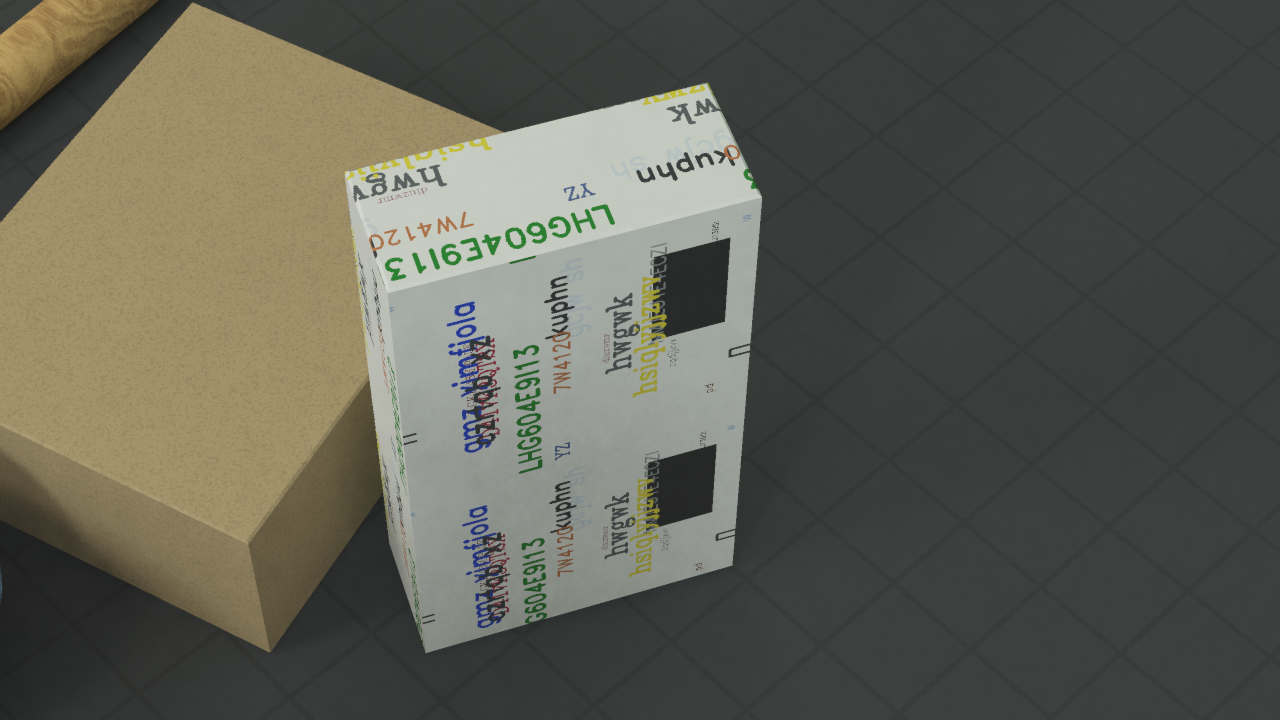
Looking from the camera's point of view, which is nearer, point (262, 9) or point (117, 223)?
point (117, 223)

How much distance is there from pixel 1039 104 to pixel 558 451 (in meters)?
0.275

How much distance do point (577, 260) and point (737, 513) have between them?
0.179 meters

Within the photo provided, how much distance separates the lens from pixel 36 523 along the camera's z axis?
782mm

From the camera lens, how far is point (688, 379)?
27.57 inches

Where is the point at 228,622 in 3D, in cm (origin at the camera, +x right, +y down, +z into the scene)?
(-12.1, 7.7, 76.7)

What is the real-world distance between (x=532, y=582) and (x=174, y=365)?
121mm

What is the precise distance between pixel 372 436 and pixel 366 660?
0.066 meters

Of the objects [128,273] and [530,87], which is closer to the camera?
[128,273]

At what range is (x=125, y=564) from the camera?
77.2 centimetres

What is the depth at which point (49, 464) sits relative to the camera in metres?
0.745

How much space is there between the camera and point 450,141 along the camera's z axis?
2.641 feet

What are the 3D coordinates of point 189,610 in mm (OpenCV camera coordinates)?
(-134, 74, 774)

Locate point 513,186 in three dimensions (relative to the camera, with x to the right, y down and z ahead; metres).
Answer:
(-0.031, -0.043, 0.647)

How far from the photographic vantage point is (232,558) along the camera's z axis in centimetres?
73.2

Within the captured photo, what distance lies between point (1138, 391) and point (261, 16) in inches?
13.08

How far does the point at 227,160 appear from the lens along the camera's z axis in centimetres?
79.9

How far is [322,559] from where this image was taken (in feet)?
2.549

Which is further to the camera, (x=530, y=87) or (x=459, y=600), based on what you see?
(x=530, y=87)

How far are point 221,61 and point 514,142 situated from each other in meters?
0.200

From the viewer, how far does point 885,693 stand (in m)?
0.764
